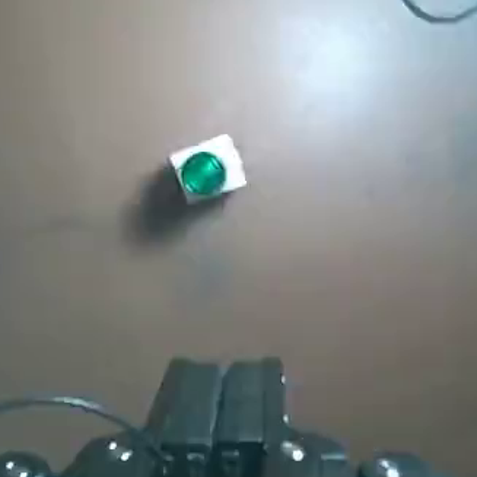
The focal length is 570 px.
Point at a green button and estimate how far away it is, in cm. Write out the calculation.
Location: (203, 174)
Edges: (180, 174), (225, 174)
Size in the image = 225 - 180 = 45 px
True size ≈ 2.3 cm
Depth = focal length × true size / size in the image = 570 × 2.3 / 45 = 29.1 cm
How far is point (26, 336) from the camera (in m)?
0.39
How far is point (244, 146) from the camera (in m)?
0.37
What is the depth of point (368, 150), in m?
0.37
